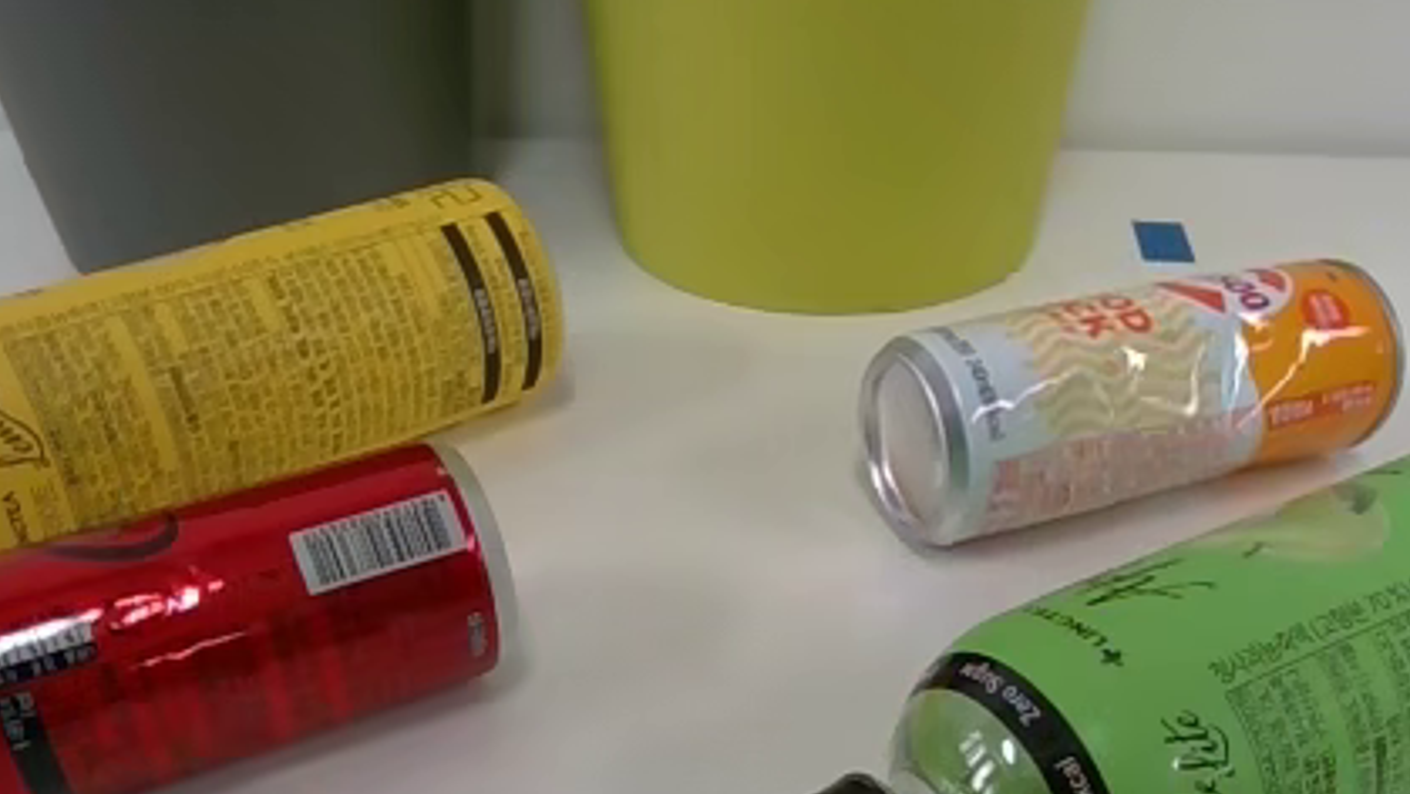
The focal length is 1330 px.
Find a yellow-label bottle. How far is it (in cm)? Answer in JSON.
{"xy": [237, 365], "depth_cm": 32.2}
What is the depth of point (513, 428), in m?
0.385
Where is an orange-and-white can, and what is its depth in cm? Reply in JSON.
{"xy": [1129, 395], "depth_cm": 31.4}
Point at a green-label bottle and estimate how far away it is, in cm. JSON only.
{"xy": [1223, 731], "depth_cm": 19.9}
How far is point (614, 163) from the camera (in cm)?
46.2
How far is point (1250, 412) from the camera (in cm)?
32.5
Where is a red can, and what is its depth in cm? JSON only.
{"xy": [213, 630], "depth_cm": 24.4}
